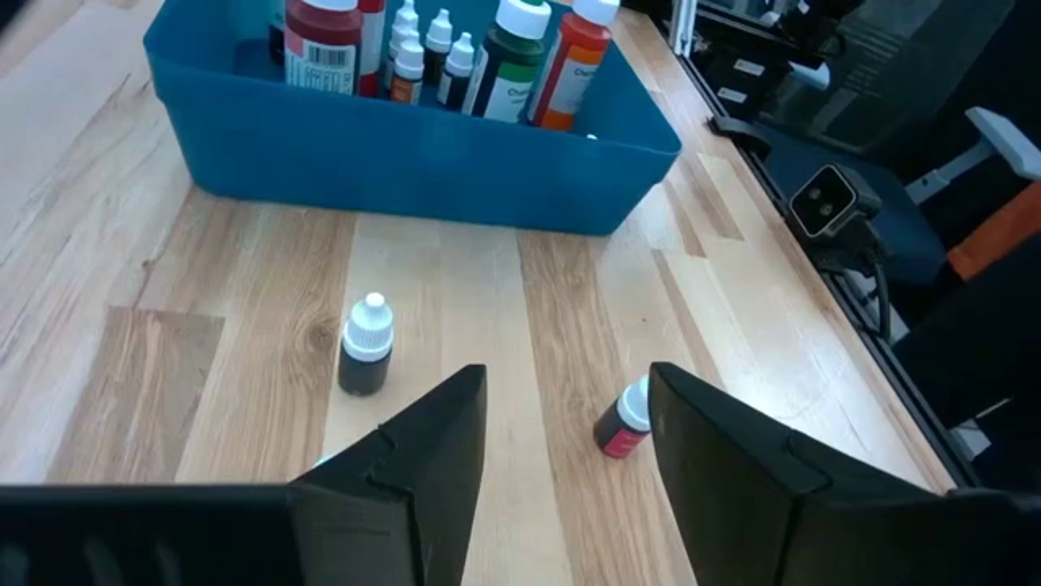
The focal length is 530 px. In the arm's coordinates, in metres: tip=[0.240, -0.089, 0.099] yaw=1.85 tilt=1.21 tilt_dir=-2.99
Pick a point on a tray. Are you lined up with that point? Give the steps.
Tray: at (407, 139)
Where the gripper would land if lowered straight down: (452, 578)
Error right in the picture ≈ -0.055 m
Error up in the picture ≈ 0.163 m
Picture right, in the arm's axes = (cos(yaw), sin(yaw)) = (cos(1.85), sin(1.85)) = (-0.276, 0.961)
Picture up, in the arm's axes = (-sin(yaw), cos(yaw)) = (-0.961, -0.276)
Move = error right × picture right + error up × picture up = -0.055 × (-0.276, 0.961) + 0.163 × (-0.961, -0.276) = (-0.141, -0.098) m
Goal = tip + move = (0.240, -0.089) + (-0.141, -0.098) = (0.099, -0.187) m
Distance to move = √((-0.141)² + (-0.098)²) = 0.172 m
Lined up (within 0.02 m)? 0.172 ≥ 0.02, so no
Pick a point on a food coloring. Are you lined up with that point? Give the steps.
Food coloring: at (366, 345)
Where the gripper would land if lowered straight down: (452, 578)
Error right in the picture ≈ -0.047 m
Error up in the picture ≈ 0.061 m
Picture right, in the arm's axes = (cos(yaw), sin(yaw)) = (cos(1.85), sin(1.85)) = (-0.276, 0.961)
Picture up, in the arm's axes = (-sin(yaw), cos(yaw)) = (-0.961, -0.276)
Move = error right × picture right + error up × picture up = -0.047 × (-0.276, 0.961) + 0.061 × (-0.961, -0.276) = (-0.046, -0.062) m
Goal = tip + move = (0.240, -0.089) + (-0.046, -0.062) = (0.194, -0.151) m
Distance to move = √((-0.046)² + (-0.062)²) = 0.077 m
Lined up (within 0.02 m)? 0.077 ≥ 0.02, so no
